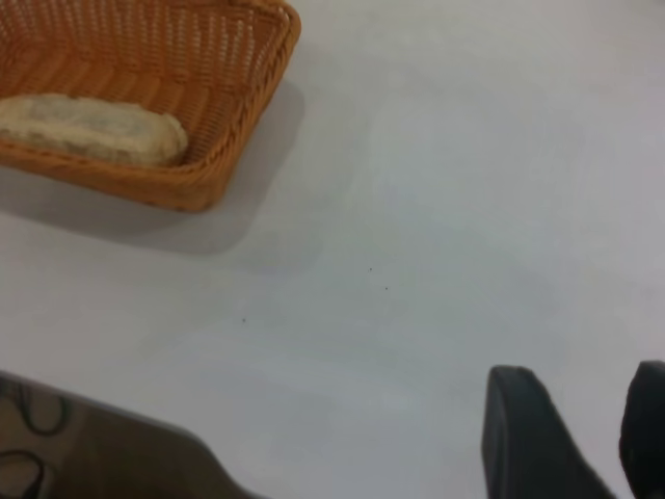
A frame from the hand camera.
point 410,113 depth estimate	57.6 centimeters
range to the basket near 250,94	46.7 centimeters
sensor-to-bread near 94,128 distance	47.4 centimeters
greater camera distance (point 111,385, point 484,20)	point 484,20
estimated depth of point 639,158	55.5 centimeters
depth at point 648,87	60.0 centimeters
